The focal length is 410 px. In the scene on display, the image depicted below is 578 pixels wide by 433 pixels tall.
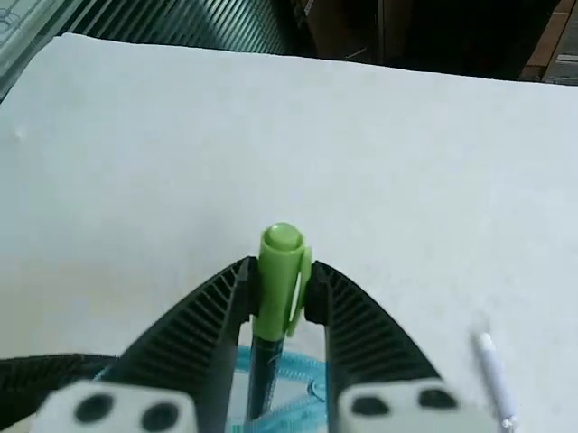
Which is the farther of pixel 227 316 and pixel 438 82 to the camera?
pixel 438 82

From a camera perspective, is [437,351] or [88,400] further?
[437,351]

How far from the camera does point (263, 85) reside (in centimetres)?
49.8

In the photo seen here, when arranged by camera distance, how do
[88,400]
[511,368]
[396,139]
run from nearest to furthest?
[88,400] → [511,368] → [396,139]

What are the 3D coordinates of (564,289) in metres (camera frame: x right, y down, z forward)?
(0.221, 0.060, 0.338)

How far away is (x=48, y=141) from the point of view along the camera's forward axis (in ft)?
1.739

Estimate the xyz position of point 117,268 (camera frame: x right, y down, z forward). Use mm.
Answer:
(-188, 54, 428)

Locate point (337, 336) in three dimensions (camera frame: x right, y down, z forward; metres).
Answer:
(0.010, 0.029, 0.100)

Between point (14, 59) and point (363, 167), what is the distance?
0.582 meters

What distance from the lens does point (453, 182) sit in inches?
15.64

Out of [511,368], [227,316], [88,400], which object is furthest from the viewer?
[511,368]

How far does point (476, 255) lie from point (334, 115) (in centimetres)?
21.3

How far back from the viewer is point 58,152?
51.8 cm

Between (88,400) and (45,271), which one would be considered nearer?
(88,400)

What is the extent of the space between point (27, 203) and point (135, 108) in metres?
0.173

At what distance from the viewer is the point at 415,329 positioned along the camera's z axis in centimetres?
34.6

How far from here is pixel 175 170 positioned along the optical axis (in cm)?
47.0

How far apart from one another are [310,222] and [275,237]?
0.279 meters

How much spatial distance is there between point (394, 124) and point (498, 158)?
0.109 m

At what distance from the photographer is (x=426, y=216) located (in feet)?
1.272

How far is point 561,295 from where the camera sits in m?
0.336

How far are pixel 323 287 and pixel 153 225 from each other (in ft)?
1.176

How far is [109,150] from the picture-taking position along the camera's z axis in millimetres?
502
